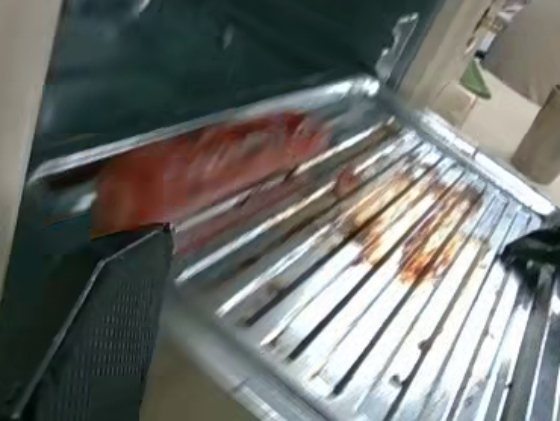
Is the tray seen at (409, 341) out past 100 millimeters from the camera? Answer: yes
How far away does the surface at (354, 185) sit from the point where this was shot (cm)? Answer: around 30.9 centimeters
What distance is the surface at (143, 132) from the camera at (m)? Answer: around 0.248 meters
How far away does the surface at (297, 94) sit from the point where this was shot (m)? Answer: around 0.355 meters
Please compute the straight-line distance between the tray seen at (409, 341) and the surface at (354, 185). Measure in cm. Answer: around 10.4 centimeters
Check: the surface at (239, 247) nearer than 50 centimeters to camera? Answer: yes
